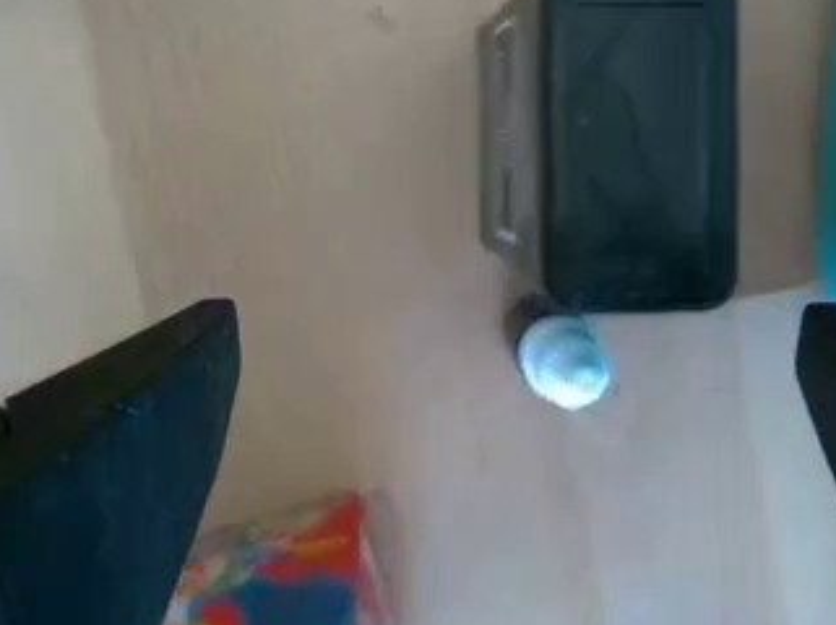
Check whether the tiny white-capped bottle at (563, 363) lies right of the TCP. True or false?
True.
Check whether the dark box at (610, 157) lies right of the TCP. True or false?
True.
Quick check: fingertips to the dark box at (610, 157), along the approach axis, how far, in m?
Roughly 0.02 metres.
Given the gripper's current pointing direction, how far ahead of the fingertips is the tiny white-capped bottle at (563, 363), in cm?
Roughly 5 centimetres.
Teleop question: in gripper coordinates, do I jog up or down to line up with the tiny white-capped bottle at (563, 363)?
Down.
